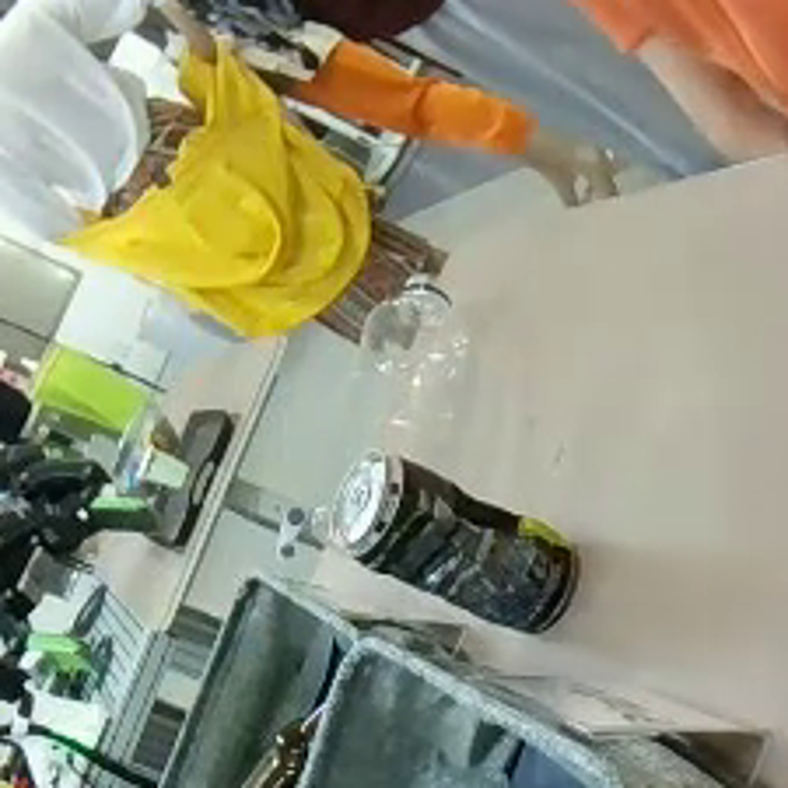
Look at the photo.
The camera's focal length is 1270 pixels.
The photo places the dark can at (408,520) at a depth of 63.7 cm.
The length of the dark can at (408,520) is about 13.7 cm.
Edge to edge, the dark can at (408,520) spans 5.5 cm.
